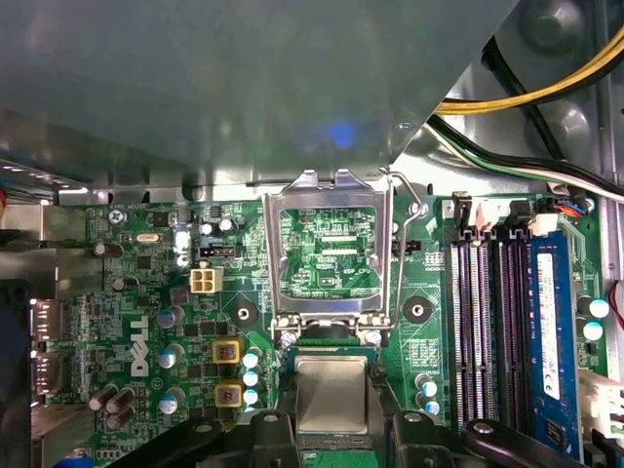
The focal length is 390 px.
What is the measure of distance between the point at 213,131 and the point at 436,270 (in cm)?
11.1

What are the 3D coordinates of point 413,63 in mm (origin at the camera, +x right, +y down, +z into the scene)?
(18, -31, 69)

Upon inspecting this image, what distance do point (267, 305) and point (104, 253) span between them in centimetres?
7.2

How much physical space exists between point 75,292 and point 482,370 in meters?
0.169

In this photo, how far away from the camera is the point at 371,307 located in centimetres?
16.2

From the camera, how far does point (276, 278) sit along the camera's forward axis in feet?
0.529

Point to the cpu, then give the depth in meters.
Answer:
(331, 393), 0.155 meters

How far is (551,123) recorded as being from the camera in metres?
0.179

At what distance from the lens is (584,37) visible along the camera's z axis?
18.1 centimetres

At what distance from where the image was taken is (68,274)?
148 millimetres

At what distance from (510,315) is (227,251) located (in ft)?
0.394

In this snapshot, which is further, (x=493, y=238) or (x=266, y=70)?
(x=493, y=238)

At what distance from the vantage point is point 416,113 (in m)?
0.094

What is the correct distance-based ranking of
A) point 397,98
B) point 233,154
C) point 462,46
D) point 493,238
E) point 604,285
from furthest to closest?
point 604,285 > point 493,238 > point 233,154 > point 397,98 > point 462,46

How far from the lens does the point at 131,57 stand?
2.54 inches

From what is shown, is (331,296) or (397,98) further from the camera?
(331,296)

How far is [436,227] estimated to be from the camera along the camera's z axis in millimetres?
168

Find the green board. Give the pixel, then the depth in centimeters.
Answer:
[147, 322], 16.9 centimeters

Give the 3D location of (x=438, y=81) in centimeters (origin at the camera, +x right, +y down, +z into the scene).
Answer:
(2.5, -3.1, 7.6)
